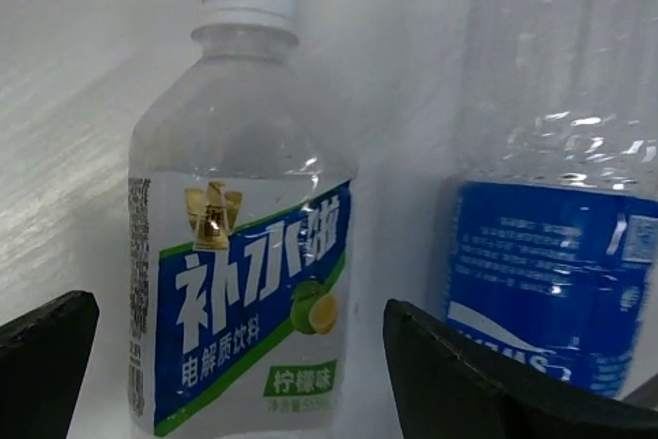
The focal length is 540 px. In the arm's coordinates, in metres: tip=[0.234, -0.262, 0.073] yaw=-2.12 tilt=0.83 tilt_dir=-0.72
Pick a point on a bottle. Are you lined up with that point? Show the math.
Bottle: pixel (240, 190)
Going straight down, the gripper lands at: (235, 308)
Gap right in the picture ≈ -0.001 m
Gap up in the picture ≈ 0.032 m
Picture right, in the arm's axes = (cos(yaw), sin(yaw)) = (cos(-2.12), sin(-2.12)) = (-0.522, -0.853)
Picture up, in the arm's axes = (-sin(yaw), cos(yaw)) = (0.853, -0.522)
Move = gap right × picture right + gap up × picture up = -0.001 × (-0.522, -0.853) + 0.032 × (0.853, -0.522) = (0.028, -0.016) m
New position = tip + move = (0.234, -0.262) + (0.028, -0.016) = (0.262, -0.278) m
Length of the move = √(0.028² + (-0.016)²) = 0.032 m
Lined up (within 0.02 m)? 0.032 ≥ 0.02, so no
